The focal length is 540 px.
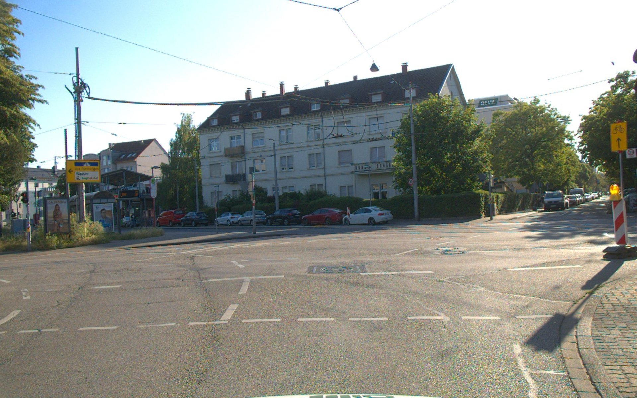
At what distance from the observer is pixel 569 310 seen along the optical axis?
7207mm

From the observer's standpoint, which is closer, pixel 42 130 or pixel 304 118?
pixel 42 130

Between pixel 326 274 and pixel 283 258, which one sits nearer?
pixel 326 274

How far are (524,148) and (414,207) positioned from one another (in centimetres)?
3945

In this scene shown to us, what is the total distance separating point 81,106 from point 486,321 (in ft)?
94.3

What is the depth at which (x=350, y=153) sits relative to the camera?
2674 inches

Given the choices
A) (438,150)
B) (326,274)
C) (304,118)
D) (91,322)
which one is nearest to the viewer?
(91,322)

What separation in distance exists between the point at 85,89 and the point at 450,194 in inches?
1043

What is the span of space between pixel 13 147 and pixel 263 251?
2535 centimetres

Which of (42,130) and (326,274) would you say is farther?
(42,130)

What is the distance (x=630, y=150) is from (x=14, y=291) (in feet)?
120

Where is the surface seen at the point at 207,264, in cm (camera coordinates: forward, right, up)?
(1335, -289, -164)

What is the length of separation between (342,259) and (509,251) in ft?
15.1

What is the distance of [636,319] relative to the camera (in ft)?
21.0

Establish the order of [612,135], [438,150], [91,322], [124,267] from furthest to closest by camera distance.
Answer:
[438,150] → [612,135] → [124,267] → [91,322]

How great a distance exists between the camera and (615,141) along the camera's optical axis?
40.3 meters

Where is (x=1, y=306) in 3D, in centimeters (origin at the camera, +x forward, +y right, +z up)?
(897, -539, -177)

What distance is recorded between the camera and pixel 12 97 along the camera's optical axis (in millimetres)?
28999

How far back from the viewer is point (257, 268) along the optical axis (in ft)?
39.6

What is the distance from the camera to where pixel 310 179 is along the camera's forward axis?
70.5 meters

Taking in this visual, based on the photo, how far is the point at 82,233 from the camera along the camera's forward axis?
29457mm

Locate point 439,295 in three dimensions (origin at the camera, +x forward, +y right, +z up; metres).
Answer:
(8.52, 1.85, -1.50)

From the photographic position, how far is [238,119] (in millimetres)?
76446
